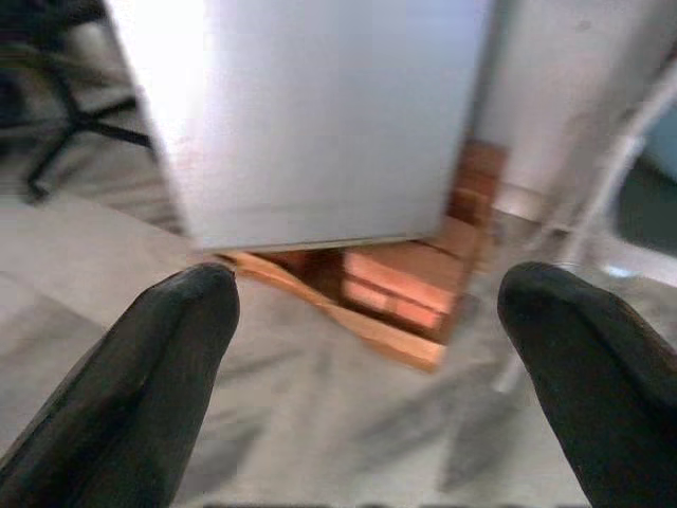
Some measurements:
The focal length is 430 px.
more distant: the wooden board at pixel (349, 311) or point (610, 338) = the wooden board at pixel (349, 311)
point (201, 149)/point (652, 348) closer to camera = point (652, 348)
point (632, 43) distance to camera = 840 mm
